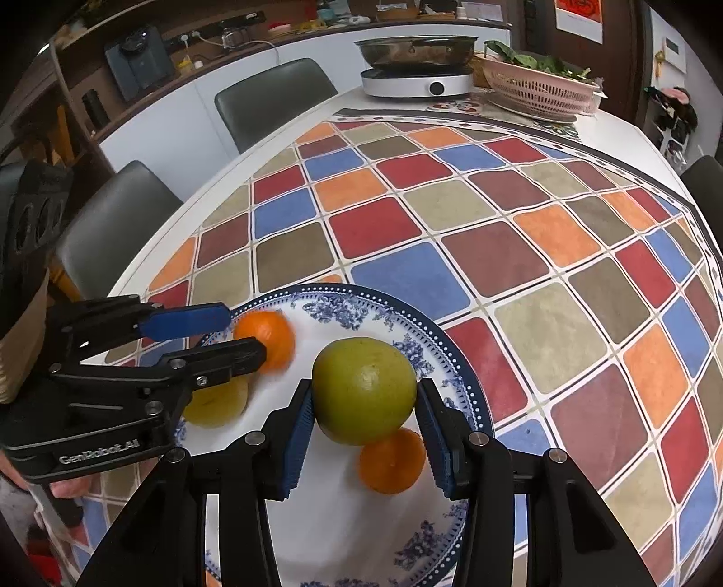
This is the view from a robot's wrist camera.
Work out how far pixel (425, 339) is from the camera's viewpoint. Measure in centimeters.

Roughly 15.6 cm from the viewpoint.

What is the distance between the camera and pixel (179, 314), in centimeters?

Pixel (179, 314) sits about 13.4 cm away.

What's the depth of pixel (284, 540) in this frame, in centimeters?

Its depth is about 11.3 cm.

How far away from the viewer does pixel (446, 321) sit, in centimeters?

Somewhere near 17.4 cm.

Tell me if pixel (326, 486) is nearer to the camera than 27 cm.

yes

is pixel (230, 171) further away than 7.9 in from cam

yes

